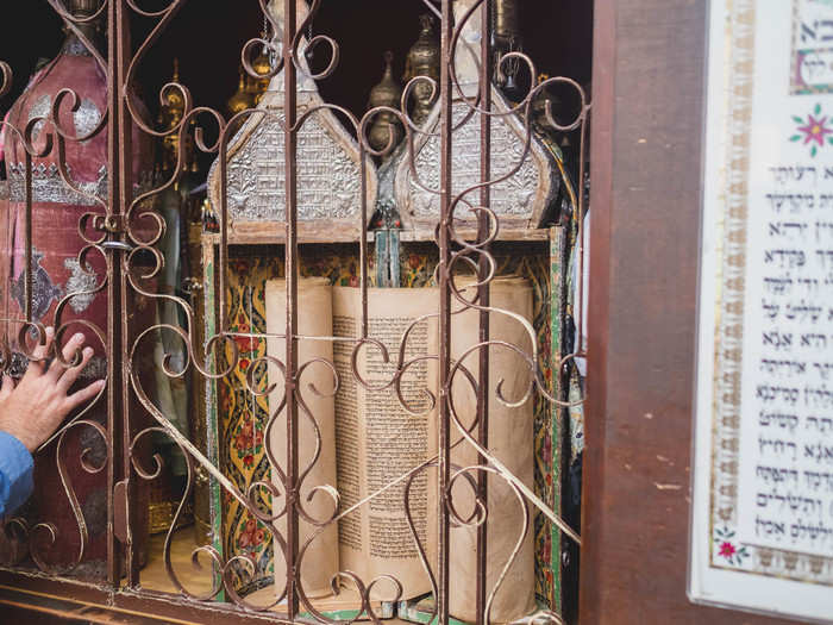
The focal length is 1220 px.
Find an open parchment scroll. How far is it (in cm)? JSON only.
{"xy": [405, 439], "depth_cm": 185.0}
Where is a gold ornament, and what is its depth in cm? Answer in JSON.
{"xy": [386, 117], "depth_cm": 209.8}
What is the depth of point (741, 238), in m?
1.324
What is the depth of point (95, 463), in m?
1.925
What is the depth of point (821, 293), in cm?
131.1
